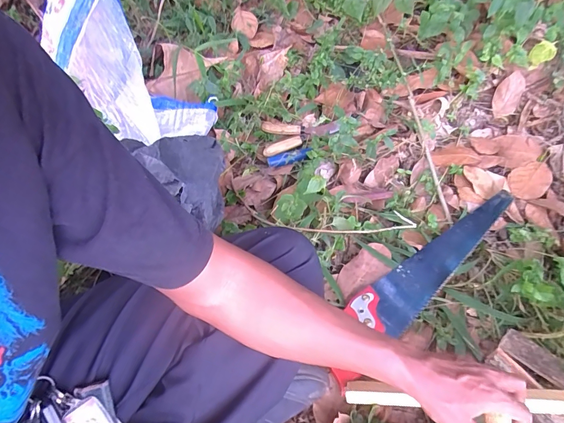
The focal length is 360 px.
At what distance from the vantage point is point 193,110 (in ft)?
2.612

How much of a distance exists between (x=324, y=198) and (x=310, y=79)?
32.6cm

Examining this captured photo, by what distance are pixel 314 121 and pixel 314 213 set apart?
27.1 cm

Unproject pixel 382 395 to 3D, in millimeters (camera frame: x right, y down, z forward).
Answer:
(132, 240, 469)

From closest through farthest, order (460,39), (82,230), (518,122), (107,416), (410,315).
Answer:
1. (82,230)
2. (107,416)
3. (410,315)
4. (460,39)
5. (518,122)

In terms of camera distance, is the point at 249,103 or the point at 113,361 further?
the point at 249,103

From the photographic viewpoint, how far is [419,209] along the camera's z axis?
0.666 m

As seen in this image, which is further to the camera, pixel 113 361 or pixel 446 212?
pixel 446 212

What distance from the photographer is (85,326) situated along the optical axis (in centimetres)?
41.1

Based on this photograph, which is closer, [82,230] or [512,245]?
[82,230]

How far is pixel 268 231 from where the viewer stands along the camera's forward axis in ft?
1.470

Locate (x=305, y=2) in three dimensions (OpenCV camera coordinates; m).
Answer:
(0.062, -0.550, 0.930)

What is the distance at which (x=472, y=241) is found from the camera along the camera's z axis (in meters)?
0.607

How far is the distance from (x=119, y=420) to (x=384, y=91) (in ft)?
2.616

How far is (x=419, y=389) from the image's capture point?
38.7 cm

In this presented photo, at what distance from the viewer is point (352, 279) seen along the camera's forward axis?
61.2 cm

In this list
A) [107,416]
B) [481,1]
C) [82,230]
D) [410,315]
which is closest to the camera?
[82,230]

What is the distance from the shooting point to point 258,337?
0.356 meters

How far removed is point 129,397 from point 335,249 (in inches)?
15.46

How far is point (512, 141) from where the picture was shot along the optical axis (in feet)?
2.379

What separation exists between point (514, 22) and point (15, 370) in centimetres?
82.1

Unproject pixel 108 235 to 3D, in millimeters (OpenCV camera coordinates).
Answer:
(-130, 18, 271)

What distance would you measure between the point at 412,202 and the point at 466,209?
0.095m
